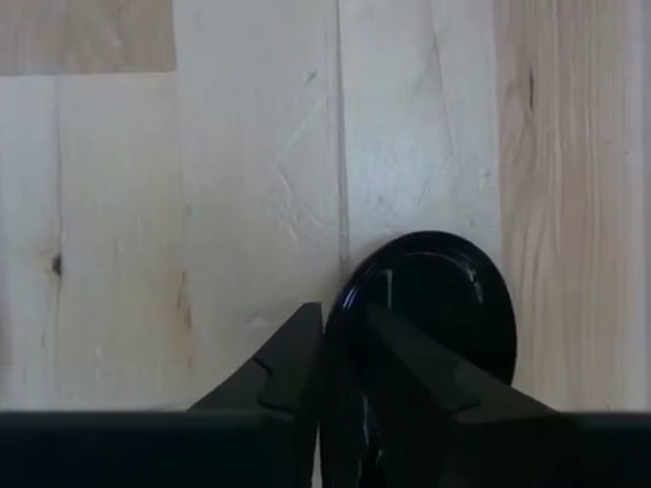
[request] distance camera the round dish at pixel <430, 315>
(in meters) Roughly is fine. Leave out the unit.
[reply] 0.12
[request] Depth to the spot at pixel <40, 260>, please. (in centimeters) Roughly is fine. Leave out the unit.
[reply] 11
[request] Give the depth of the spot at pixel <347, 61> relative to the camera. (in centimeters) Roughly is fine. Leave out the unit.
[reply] 12
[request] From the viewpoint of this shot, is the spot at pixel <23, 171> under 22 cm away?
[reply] yes
